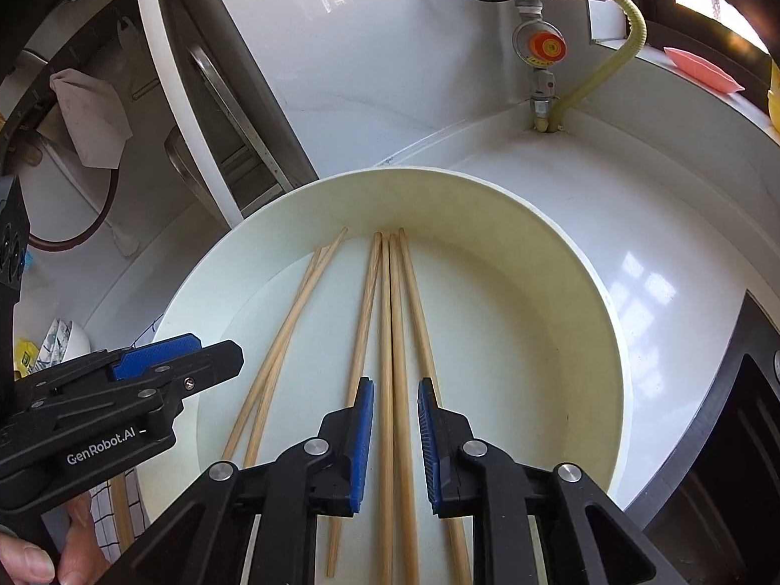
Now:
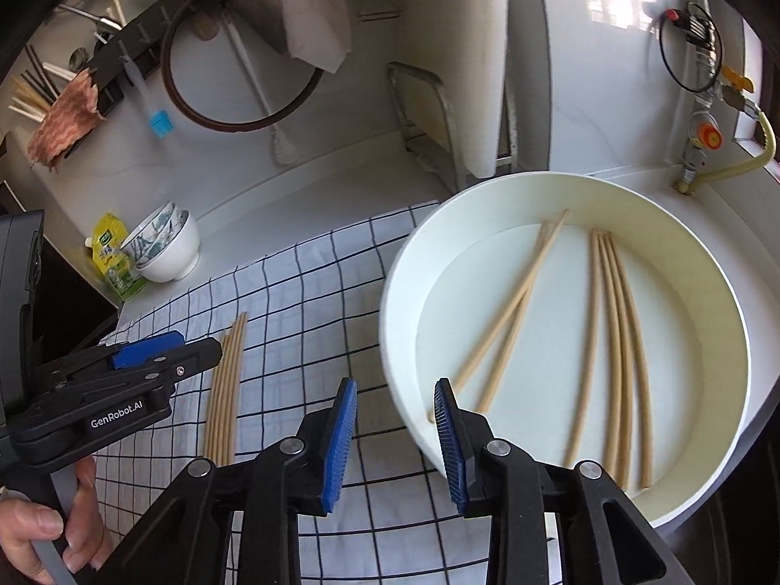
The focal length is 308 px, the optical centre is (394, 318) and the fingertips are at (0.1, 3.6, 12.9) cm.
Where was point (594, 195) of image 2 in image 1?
[361, 192]
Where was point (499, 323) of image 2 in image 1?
[252, 396]
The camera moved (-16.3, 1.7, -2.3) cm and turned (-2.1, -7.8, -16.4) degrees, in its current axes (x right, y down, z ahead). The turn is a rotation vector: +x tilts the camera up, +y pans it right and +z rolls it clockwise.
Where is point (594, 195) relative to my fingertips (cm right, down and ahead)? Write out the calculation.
Same point in image 1: (361, 192)
Lens distortion: too large to triangulate
Depth by eye ≈ 23.2 cm
Right of the camera ≈ 19.3 cm
Down from the camera ≈ -11.8 cm
From the fingertips = (right, down, depth) - fingertips = (19.3, -11.8, 23.2) - (0.1, 3.6, 12.9) = (19.2, -15.4, 10.3) cm
Between the fingers? no
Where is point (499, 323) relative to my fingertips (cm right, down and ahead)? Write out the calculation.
Same point in image 1: (252, 396)
Lens distortion: too large to triangulate
Depth by eye ≈ 22.5 cm
Right of the camera ≈ 8.0 cm
Down from the camera ≈ 0.4 cm
From the fingertips = (right, down, depth) - fingertips = (8.0, 0.4, 22.5) - (0.1, 3.6, 12.9) = (7.9, -3.2, 9.6) cm
Between the fingers? no
